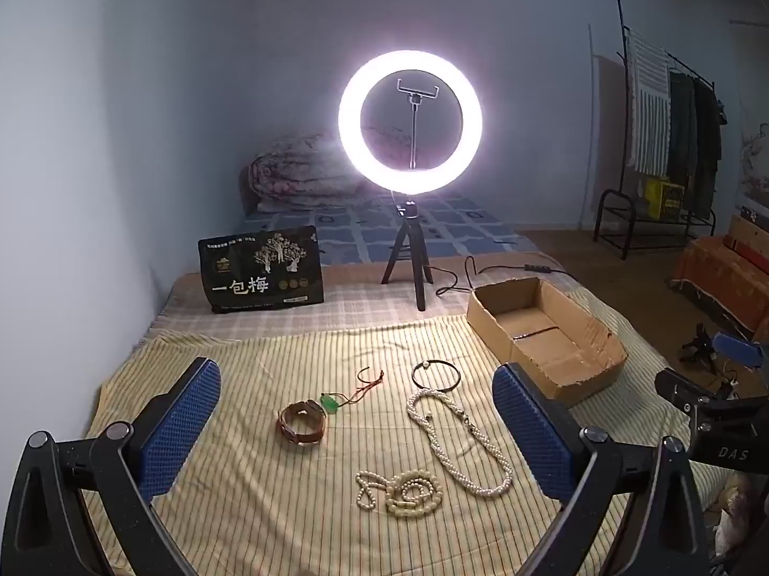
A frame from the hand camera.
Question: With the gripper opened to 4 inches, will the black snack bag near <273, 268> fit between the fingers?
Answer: No.

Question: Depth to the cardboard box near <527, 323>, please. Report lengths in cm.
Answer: I'd estimate 52.7 centimetres.

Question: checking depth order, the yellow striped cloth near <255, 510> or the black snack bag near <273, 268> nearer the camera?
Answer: The yellow striped cloth is in front.

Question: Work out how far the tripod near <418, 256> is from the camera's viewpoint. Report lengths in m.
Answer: That's 0.620 metres.

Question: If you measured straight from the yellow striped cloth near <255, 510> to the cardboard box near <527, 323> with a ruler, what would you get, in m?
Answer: That's roughly 0.516 metres.

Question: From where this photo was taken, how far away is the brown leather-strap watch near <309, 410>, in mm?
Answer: 385 millimetres from the camera.

